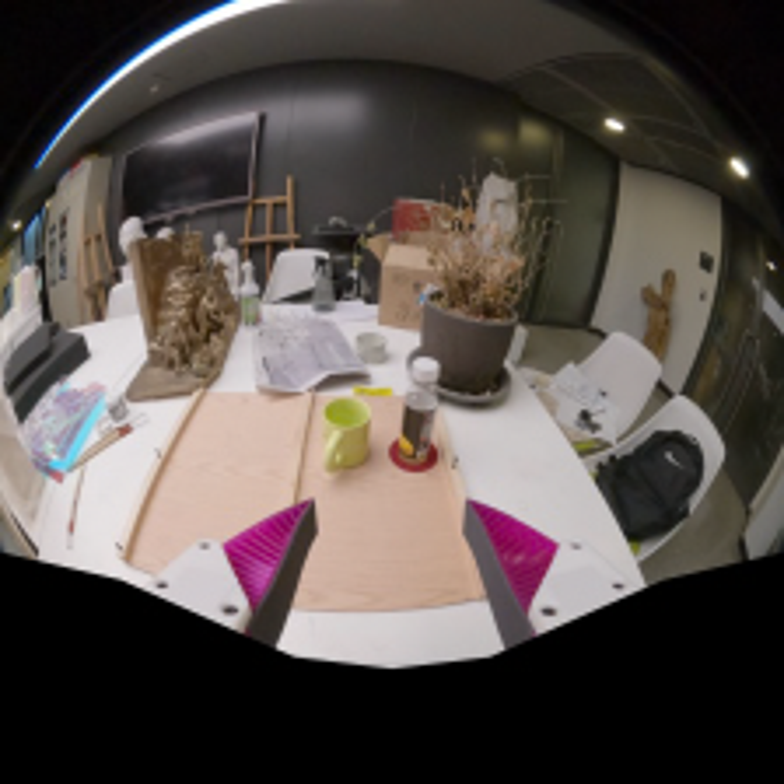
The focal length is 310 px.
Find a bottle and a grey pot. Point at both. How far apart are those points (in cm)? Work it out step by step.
Bottle: pixel (421, 397), depth ≈ 45.4 cm
Grey pot: pixel (470, 351), depth ≈ 63.5 cm
Difference across the image ≈ 15.3 cm
Depth difference = 63.5 − 45.4 = 18.1 cm
Distance = √(difference across the image² + depth difference²) = √(15.3² + 18.1²) = 23.7 cm
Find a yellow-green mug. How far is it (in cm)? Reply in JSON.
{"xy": [348, 442], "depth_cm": 47.5}
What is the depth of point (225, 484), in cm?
44.3
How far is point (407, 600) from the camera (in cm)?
32.9
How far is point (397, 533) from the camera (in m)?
0.417
